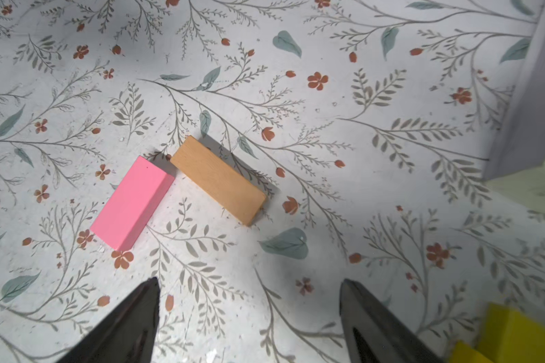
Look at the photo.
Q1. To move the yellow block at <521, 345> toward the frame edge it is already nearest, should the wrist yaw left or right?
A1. left

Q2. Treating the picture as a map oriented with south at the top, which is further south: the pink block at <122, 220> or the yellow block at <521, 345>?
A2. the pink block

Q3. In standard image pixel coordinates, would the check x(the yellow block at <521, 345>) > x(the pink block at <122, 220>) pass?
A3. yes

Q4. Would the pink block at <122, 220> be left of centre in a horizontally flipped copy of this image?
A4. no

